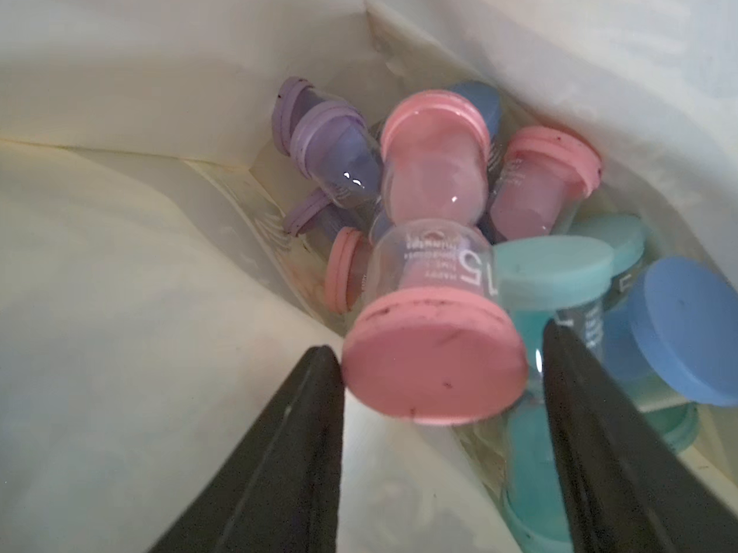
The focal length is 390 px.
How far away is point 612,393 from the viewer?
7.0 centimetres

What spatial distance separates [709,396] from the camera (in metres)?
0.12

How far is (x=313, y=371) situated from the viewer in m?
0.08

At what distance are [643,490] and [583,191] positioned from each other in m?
0.13

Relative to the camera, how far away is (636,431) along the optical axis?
0.06 meters

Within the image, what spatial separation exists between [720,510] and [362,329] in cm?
6.3

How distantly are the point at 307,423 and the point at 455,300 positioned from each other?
3.7cm

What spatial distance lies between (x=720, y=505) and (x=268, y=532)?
6.5cm

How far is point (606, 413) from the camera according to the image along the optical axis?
0.215 feet

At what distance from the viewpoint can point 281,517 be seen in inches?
2.68

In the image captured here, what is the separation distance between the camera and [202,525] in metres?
0.06

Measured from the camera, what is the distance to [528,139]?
156mm

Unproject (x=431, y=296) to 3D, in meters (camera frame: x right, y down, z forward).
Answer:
(0.014, 0.004, 0.083)

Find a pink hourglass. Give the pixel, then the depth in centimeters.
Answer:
[434,298], 8.2 centimeters

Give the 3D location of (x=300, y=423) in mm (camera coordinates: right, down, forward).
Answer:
(-12, 25, 75)
